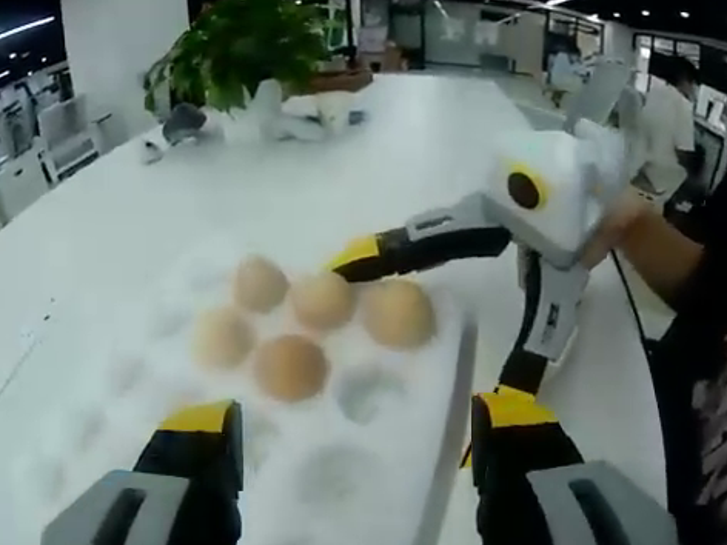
distance the point at (x=201, y=46) and the white foam egg tray near (x=351, y=490)
Give it in centimetres.
Answer: 64.5 centimeters.
The white foam egg tray near (x=351, y=490) nearer to the lens than the point at (x=123, y=50)?
Answer: Yes.
Please report the distance between the lens and the point at (x=201, y=46). Give it in centimetres.
Answer: 42.3 centimeters.
How much distance lies between the point at (x=498, y=359) and the point at (x=564, y=77), point to point in centimetres?
Answer: 479.1 centimeters.
Does the point at (x=193, y=377) or the point at (x=341, y=454) sit farther from the camera?
Answer: The point at (x=193, y=377).
Straight-line distance, the point at (x=341, y=454) to the point at (x=73, y=224) in centimetres?
Answer: 58.1 centimeters.
Which one is farther, camera-wise: the point at (x=498, y=359) or the point at (x=73, y=224)?
Answer: The point at (x=73, y=224).
